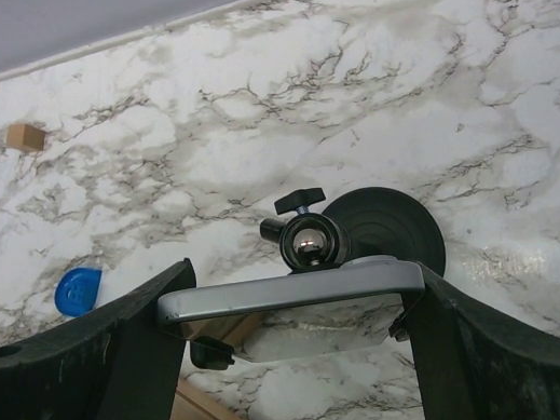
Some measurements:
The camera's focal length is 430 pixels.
If a finger tracing straight across the picture must touch the silver-edged phone before the blue disc, does it start from the left or right? Right
In the camera image, is it false that the silver-edged phone isn't on the blue disc's right? Yes
Which of the blue disc or the silver-edged phone could the wrist camera touch with a shorter straight move? The silver-edged phone
